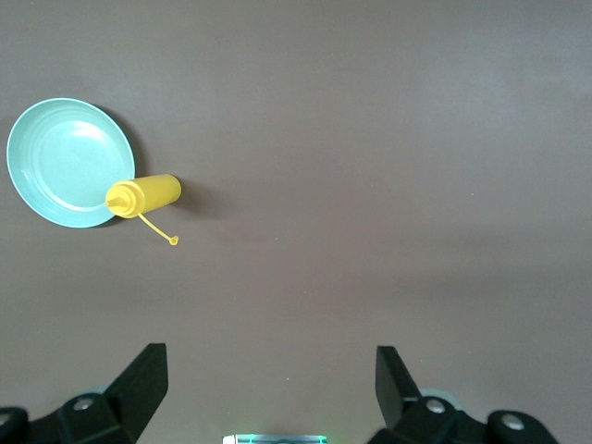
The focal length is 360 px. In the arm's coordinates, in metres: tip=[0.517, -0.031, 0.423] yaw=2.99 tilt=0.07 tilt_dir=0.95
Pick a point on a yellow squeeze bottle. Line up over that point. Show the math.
Yellow squeeze bottle: at (132, 198)
Where the gripper would land: (297, 214)
Error right in the picture ≈ -0.195 m
Error up in the picture ≈ 0.044 m
Picture right, in the arm's axes = (cos(yaw), sin(yaw)) = (cos(2.99), sin(2.99)) = (-0.989, 0.151)
Picture up, in the arm's axes = (-sin(yaw), cos(yaw)) = (-0.151, -0.989)
Move = error right · picture right + error up · picture up = -0.195 · (-0.989, 0.151) + 0.044 · (-0.151, -0.989) = (0.186, -0.073) m
Target = tip + move = (0.517, -0.031) + (0.186, -0.073) = (0.703, -0.104) m
Distance to move = √(0.186² + (-0.073)²) = 0.200 m
Already lined up (within 0.02 m)? 0.200 ≥ 0.02, so no
